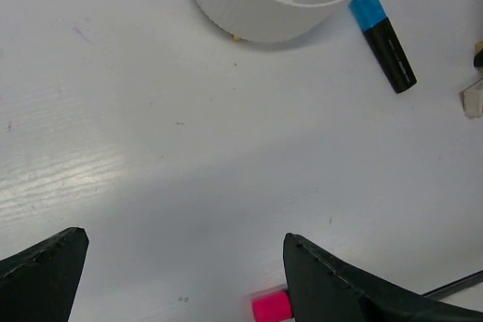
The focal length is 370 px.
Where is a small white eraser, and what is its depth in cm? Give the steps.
Pixel: (479, 96)
Opposite edges: (479, 81), (479, 116)
Span in pixels = 116 - 81 = 35 px
Actual span ≈ 3.8 cm
Distance = focal length × actual span / span in pixels = 370 × 3.8 / 35 = 40.2 cm
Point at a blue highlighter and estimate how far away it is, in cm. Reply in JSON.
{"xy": [369, 13], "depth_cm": 35.1}
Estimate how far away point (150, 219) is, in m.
0.327
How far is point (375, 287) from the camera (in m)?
0.089
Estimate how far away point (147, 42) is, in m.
0.322
